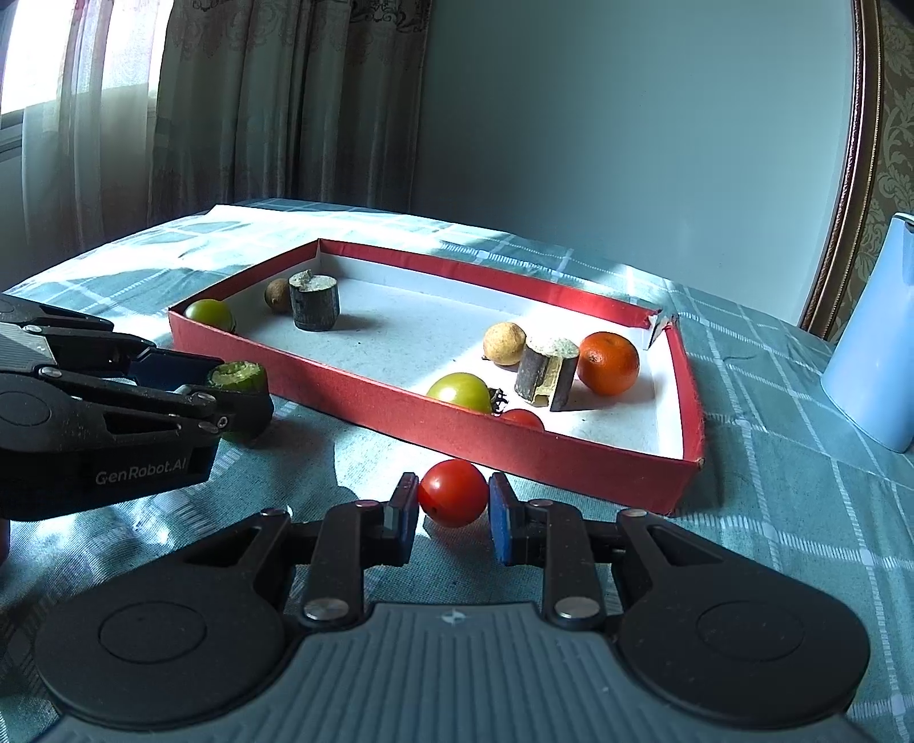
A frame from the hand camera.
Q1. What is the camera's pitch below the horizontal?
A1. Approximately 32°

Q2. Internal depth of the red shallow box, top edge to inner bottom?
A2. Approximately 0.032 m

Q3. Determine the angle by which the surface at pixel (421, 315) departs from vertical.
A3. Approximately 89°

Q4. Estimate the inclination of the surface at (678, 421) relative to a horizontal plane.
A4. Approximately 78°

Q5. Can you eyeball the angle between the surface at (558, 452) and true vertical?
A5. Approximately 8°

